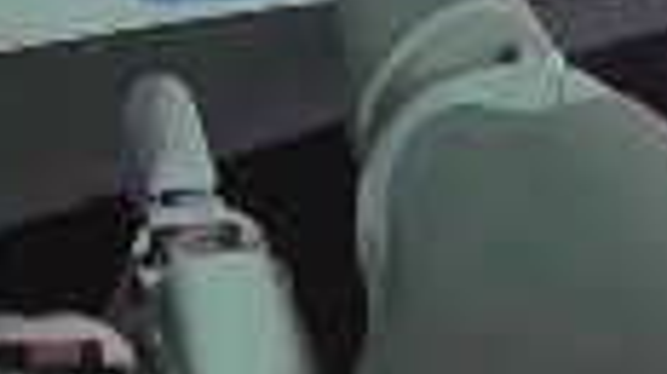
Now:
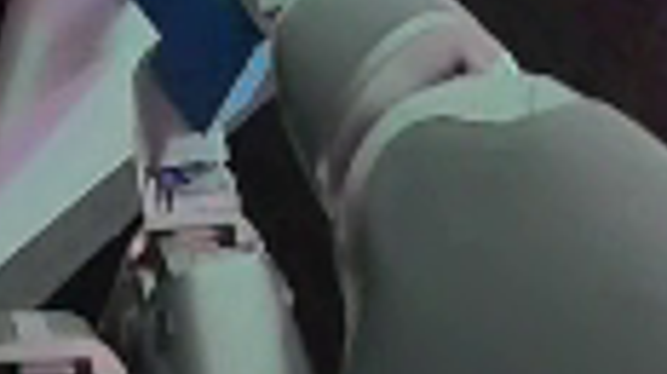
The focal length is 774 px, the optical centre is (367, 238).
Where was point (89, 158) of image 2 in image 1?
out of view
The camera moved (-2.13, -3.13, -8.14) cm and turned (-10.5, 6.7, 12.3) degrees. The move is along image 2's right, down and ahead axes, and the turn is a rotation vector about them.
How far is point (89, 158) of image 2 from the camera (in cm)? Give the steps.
Same point in image 1: out of view, so can't triangulate
Depth by eye ≈ 19.3 cm
